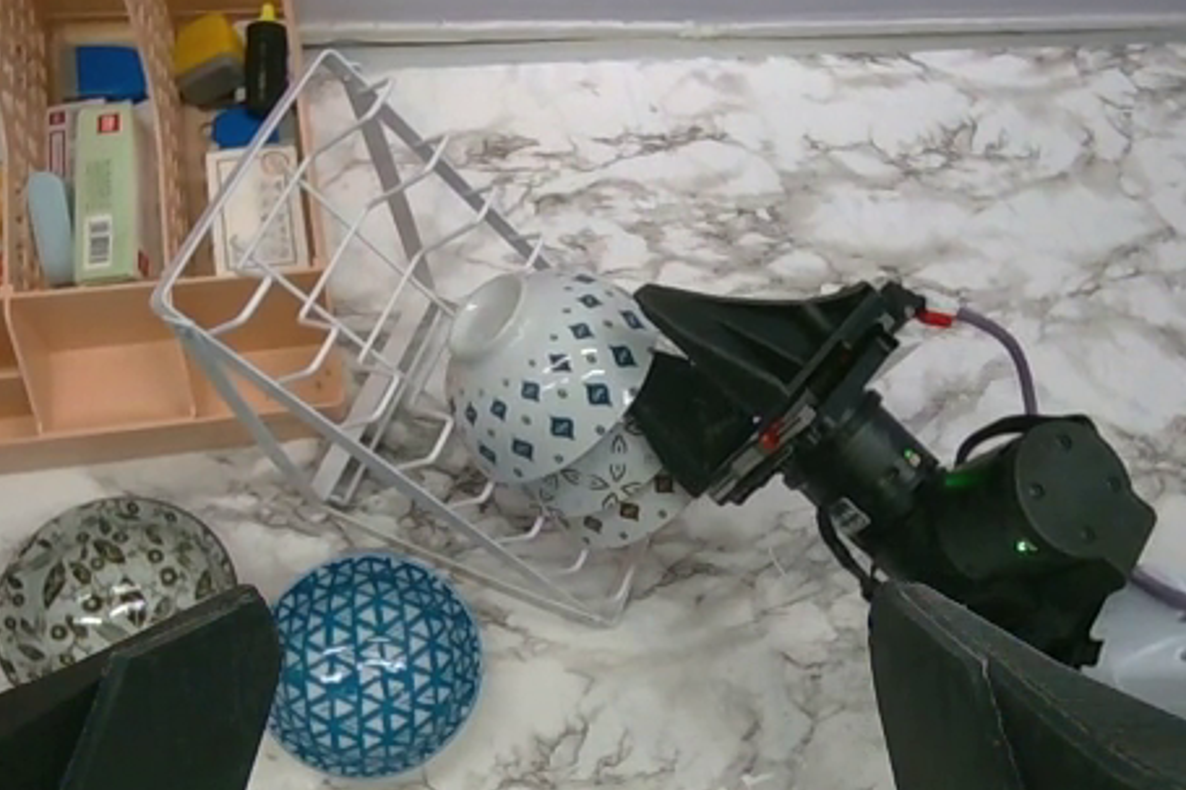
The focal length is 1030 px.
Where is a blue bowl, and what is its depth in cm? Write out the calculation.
Location: (384, 660)
Edge pixels: (375, 554), (375, 775)
Size in pixels = 775 − 554 = 221 px
Real size ≈ 11.5 cm
Depth = focal length × real size / size in pixels = 1030 × 11.5 / 221 = 53.6 cm
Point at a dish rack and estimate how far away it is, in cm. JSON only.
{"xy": [407, 230], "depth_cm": 59.9}
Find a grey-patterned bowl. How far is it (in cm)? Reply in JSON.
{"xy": [110, 567], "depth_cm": 55.8}
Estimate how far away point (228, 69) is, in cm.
66.4
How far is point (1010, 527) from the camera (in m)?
0.398
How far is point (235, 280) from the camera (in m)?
0.556
